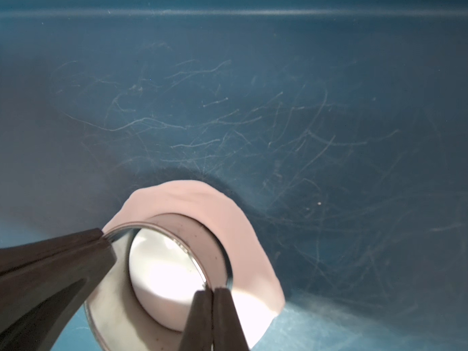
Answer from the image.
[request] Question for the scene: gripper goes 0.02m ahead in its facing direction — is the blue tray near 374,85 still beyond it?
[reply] Yes
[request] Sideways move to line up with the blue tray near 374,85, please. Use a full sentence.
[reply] The arm's lateral step to align the jaws with the blue tray near 374,85 is 0.070m to the right.
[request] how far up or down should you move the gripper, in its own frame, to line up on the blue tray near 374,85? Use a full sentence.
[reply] Looking through the wrist camera, the vertical separation between the gripper's forward line and the blue tray near 374,85 is 0.078m up.
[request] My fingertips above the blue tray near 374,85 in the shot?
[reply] No.
